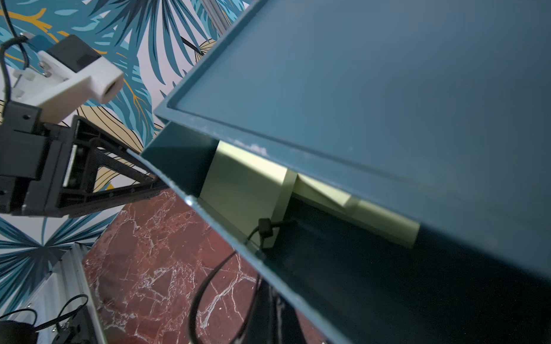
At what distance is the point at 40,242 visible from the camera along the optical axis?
47.1 cm

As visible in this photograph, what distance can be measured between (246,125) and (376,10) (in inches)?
2.87

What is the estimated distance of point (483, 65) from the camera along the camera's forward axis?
0.187ft

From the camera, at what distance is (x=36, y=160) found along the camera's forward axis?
0.400 ft

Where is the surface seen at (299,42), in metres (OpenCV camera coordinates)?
(0.012, -0.063, 0.103)

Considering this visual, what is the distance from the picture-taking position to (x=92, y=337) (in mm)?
333

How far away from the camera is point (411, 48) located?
2.72 inches

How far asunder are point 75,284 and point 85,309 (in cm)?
10.2

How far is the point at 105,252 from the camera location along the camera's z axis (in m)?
0.449

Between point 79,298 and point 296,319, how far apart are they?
558 millimetres

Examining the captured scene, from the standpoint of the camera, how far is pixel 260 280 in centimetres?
8.3

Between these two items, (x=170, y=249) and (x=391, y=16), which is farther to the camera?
(x=170, y=249)

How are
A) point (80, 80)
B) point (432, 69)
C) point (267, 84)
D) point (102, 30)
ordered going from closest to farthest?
point (432, 69), point (267, 84), point (80, 80), point (102, 30)

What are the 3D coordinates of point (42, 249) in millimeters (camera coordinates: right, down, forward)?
(-571, 177, 478)

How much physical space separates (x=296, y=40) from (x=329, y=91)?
0.047 m

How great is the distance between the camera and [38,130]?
0.127m

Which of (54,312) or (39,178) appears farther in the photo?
(54,312)

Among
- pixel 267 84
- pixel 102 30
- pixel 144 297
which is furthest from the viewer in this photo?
pixel 102 30

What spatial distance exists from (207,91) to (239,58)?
1.10 inches

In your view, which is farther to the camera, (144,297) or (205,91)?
(144,297)

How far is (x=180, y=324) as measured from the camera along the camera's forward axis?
0.955 feet

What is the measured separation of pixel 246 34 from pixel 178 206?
38.0cm

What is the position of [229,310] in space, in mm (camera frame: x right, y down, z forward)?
(-63, 175, 272)
